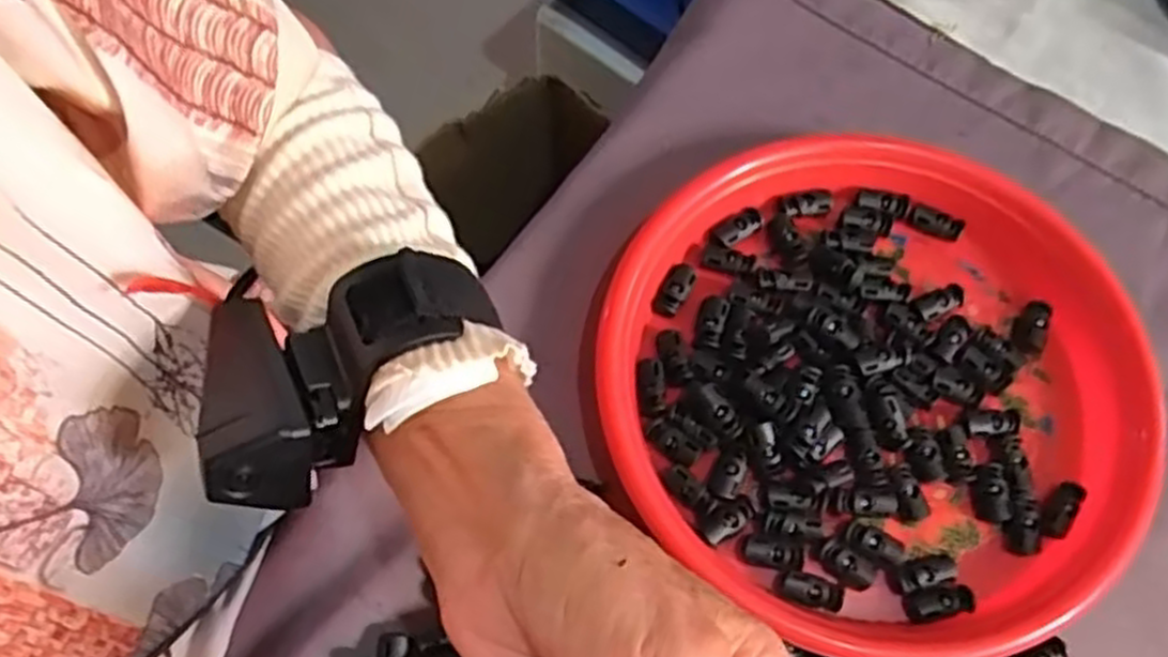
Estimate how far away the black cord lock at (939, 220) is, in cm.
43.1
